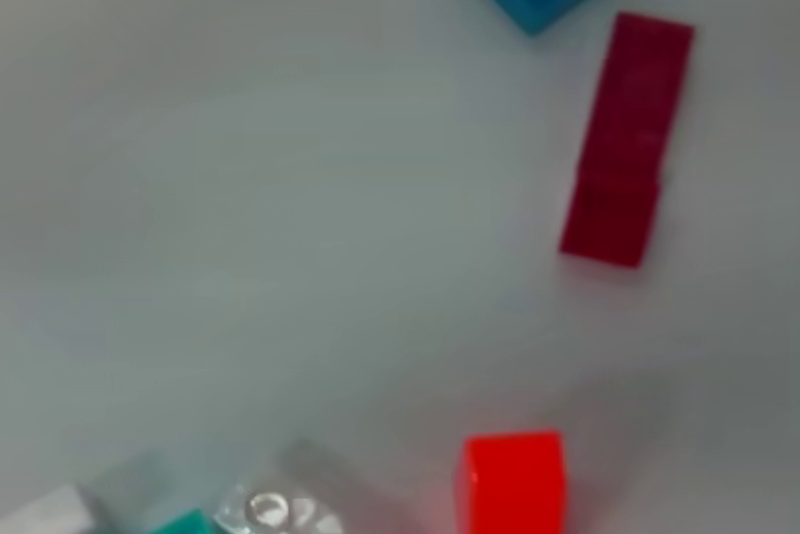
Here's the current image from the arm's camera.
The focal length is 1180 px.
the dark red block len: 2in
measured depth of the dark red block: 9in
